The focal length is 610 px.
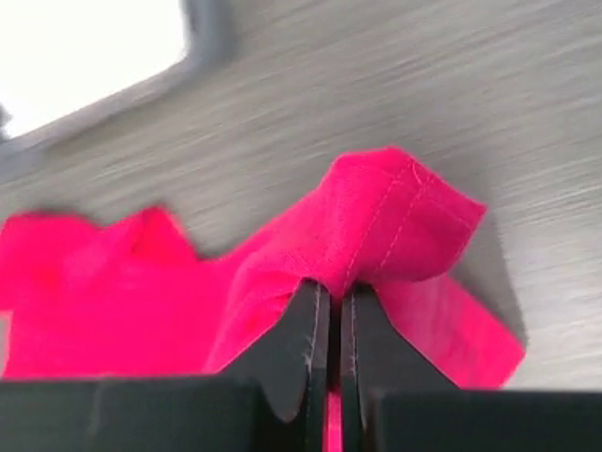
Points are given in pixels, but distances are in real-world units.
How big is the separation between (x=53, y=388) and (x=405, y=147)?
39.4cm

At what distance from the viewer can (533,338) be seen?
0.395m

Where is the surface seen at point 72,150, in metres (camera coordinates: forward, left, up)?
(0.536, 0.194, 0.064)

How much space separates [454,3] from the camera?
390 mm

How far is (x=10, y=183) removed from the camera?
570mm

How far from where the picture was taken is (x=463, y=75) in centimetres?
39.3

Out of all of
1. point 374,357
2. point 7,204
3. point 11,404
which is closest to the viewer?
point 11,404

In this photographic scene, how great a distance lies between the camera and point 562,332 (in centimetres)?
38.7

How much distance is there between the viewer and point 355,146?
0.430m

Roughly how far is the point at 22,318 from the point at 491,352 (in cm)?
41.9

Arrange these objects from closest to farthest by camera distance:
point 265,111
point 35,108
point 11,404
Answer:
point 11,404
point 265,111
point 35,108

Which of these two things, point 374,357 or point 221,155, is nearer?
point 374,357

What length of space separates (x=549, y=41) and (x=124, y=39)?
301 millimetres

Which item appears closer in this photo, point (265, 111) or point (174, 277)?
point (265, 111)

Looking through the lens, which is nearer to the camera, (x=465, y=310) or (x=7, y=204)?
(x=465, y=310)

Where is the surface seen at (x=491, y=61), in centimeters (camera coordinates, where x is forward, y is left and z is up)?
(38.5, -12.3, 10.6)

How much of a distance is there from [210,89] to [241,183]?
7.6 cm

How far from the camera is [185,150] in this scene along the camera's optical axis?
48.9 cm

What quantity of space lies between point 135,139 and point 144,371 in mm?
193

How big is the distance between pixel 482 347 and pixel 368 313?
307 mm

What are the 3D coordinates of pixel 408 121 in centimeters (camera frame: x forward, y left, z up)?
(41.2, -7.4, 7.1)

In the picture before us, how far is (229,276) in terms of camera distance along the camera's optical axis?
479mm

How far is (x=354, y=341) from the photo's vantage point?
0.325 ft
